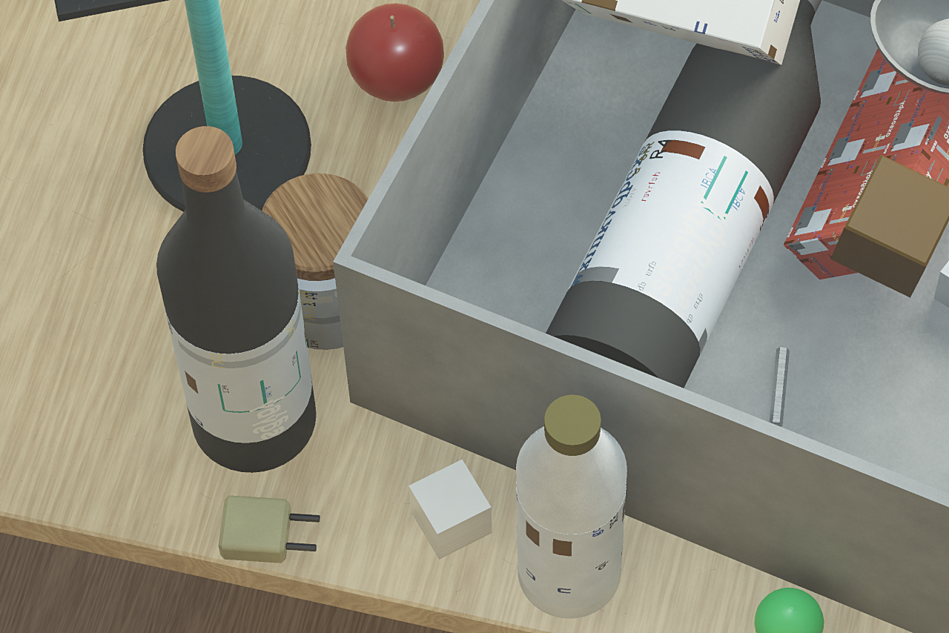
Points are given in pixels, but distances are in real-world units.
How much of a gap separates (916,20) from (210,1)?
43.0 cm

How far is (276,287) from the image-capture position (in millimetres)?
1605

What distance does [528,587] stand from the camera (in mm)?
1703

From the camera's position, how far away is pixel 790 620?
1669 millimetres

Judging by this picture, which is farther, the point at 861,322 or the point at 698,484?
the point at 861,322

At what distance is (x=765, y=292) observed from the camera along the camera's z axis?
1815mm

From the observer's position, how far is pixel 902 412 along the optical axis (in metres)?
1.77

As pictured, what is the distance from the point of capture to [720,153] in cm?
176.2

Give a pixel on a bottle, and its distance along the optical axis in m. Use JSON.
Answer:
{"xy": [570, 511], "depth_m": 1.592}

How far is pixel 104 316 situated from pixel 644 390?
39.1 cm

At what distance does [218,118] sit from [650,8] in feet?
0.93

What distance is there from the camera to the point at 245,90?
1.89 meters

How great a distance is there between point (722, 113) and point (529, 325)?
0.576 feet

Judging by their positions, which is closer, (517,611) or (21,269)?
(517,611)

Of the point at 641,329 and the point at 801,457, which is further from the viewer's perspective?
the point at 641,329

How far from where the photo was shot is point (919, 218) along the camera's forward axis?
167.7cm

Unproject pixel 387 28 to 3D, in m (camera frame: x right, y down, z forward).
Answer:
(-0.055, -0.181, 1.850)

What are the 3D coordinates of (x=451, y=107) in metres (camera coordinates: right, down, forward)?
(-0.014, -0.122, 1.721)
